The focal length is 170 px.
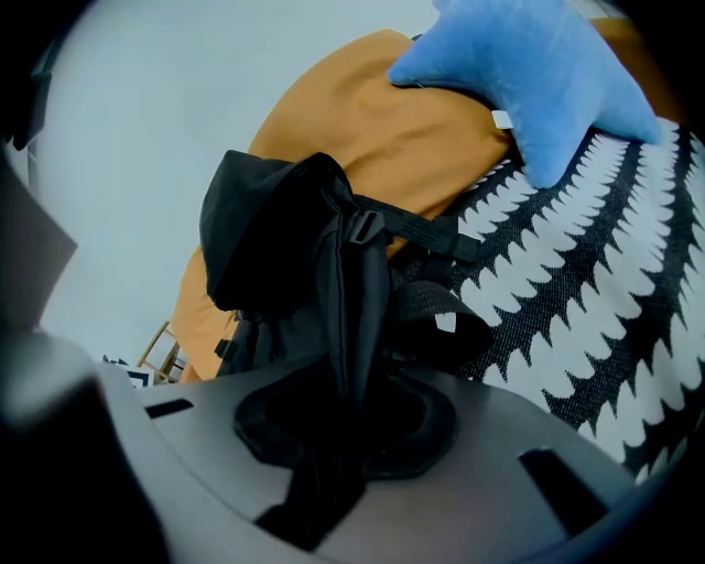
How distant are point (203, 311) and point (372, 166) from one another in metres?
0.58

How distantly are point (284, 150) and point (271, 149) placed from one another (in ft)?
0.10

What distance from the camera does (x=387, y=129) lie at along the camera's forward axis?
171mm

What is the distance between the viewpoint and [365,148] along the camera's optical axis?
18.6 cm

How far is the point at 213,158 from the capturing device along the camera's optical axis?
1.055ft

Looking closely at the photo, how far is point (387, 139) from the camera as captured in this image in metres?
0.17

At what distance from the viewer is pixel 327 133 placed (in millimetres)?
193

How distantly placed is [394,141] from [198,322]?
2.197 feet

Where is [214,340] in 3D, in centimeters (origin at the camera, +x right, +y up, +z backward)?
(-42.2, -19.9, -41.1)

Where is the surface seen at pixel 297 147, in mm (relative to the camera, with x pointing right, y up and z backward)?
(-81, 202, -213)

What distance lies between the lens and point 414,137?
0.17 metres

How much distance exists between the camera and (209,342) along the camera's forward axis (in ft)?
1.36

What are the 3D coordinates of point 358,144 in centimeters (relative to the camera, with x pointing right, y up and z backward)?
(1.1, 17.8, -18.9)

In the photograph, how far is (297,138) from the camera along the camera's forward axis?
8.14 inches

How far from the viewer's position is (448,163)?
0.17m
